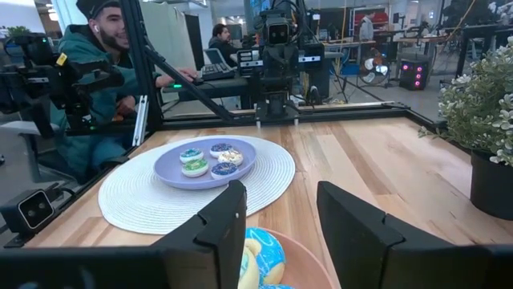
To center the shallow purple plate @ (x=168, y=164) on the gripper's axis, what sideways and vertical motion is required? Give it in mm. left by 185 mm / down by 157 mm
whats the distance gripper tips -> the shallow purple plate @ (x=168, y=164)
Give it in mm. ~442 mm
